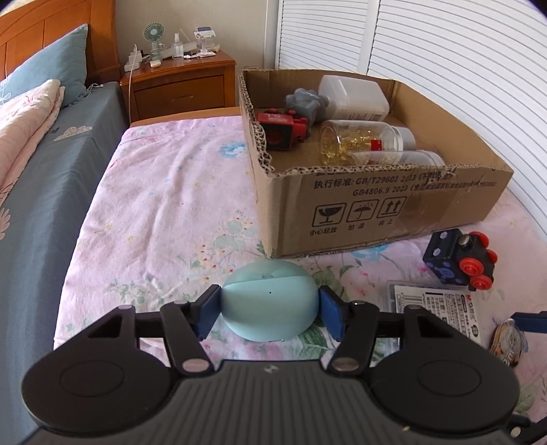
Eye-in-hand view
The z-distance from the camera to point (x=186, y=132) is 303 mm.
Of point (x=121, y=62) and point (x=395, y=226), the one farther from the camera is point (x=121, y=62).
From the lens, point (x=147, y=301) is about 157 mm away.
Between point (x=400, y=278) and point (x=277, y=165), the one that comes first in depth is point (x=400, y=278).
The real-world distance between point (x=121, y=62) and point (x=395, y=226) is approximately 1291 mm.
